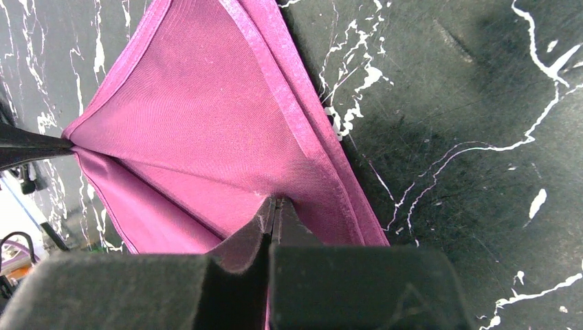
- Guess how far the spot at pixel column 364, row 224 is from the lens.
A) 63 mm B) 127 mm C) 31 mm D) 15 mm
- B)
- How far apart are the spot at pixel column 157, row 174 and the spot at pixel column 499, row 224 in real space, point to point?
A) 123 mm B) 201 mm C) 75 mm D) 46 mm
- B)
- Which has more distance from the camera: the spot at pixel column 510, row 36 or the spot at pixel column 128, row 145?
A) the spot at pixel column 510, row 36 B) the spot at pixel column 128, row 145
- B)
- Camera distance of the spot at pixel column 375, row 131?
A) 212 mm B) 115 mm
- B)
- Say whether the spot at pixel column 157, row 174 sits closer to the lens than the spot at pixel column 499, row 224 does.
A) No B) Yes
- A)
